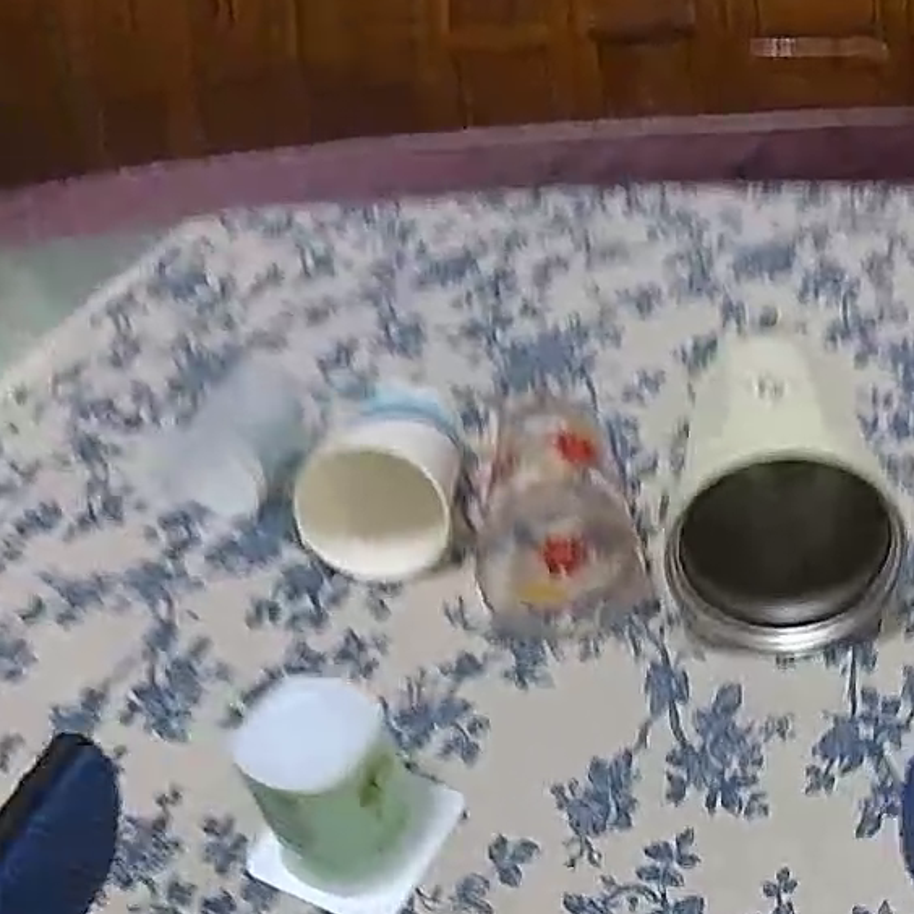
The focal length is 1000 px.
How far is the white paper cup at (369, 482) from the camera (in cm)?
44.9
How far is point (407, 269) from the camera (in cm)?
74.2
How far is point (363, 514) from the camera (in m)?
0.447
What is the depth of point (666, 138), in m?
1.261
